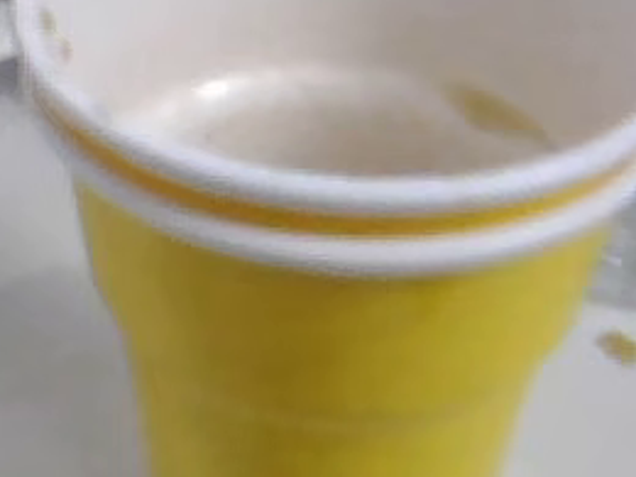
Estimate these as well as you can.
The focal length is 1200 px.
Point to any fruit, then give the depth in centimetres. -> not in the image
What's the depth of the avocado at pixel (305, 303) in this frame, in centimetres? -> avocado not found
